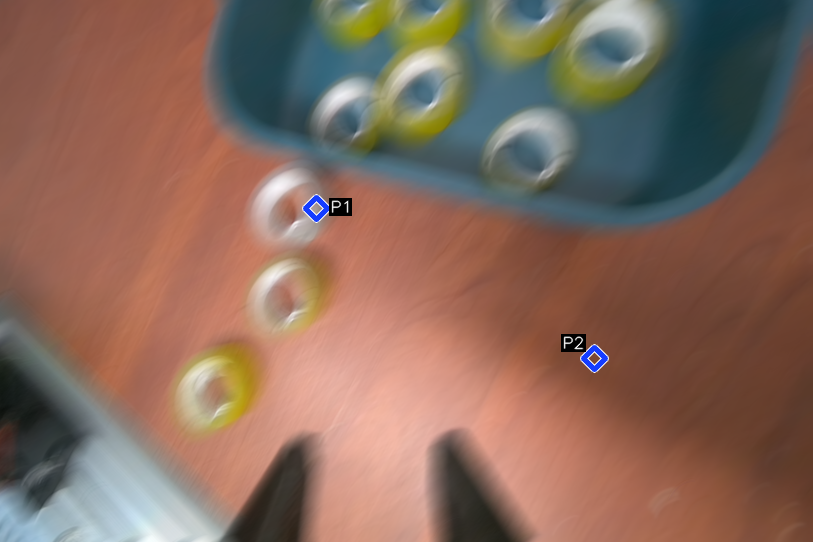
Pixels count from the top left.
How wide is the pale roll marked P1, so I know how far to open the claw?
Looks like 0.050 m.
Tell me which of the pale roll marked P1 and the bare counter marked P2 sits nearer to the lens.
Pretty sure it's the bare counter.
